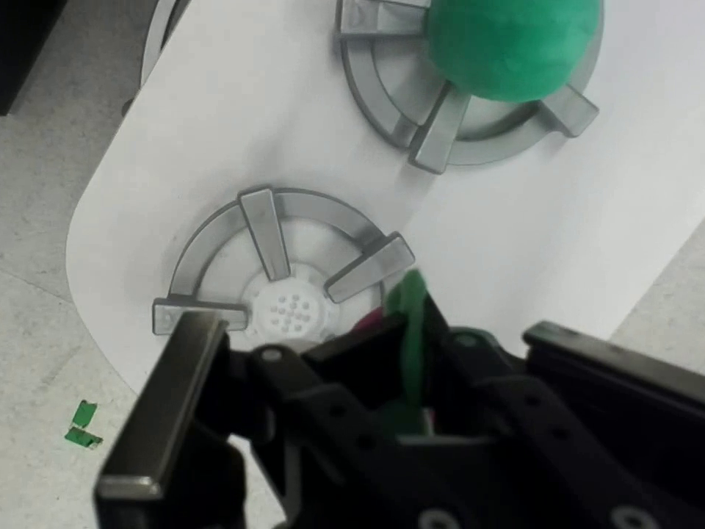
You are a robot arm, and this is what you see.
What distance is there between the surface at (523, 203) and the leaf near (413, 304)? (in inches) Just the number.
7.0
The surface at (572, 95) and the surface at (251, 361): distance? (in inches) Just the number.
8.7
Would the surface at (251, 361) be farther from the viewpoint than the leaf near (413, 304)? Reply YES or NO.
NO
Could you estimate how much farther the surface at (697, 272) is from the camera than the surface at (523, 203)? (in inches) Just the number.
30.6
